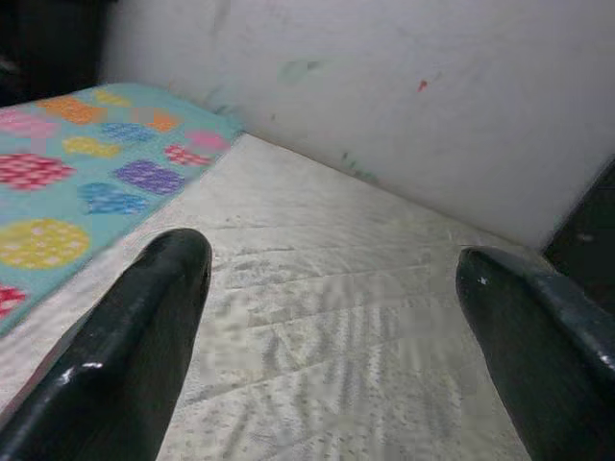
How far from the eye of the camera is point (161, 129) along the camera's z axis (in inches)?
44.32

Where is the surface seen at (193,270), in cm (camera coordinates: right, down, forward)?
(-2.5, 0.8, 8.4)

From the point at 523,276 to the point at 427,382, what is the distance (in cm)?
65.1

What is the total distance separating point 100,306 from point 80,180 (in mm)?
845

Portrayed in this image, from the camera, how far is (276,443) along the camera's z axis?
0.472 metres

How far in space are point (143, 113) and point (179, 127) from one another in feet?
0.351

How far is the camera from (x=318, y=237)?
94.6 cm

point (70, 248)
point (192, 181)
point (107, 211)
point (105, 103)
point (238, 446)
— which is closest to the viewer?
point (238, 446)

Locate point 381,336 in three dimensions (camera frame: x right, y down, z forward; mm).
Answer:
(128, 192, 716)

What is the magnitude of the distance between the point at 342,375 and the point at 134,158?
70.0 cm

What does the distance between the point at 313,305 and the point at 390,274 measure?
0.276 m

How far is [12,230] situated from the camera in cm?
60.8

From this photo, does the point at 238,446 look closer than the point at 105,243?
Yes

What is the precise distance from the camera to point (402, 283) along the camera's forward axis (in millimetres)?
904

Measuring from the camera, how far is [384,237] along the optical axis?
1.090m

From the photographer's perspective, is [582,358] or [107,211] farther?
[107,211]

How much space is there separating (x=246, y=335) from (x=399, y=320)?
0.329 metres

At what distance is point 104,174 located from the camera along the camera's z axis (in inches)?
32.80

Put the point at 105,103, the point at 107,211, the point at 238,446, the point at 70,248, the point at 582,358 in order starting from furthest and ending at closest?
1. the point at 105,103
2. the point at 107,211
3. the point at 70,248
4. the point at 238,446
5. the point at 582,358

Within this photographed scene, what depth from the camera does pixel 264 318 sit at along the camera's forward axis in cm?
64.5

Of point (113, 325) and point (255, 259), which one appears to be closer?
point (113, 325)

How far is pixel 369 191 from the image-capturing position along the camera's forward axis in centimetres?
136.4

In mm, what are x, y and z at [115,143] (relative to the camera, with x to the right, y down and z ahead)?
(-481, -215, 958)
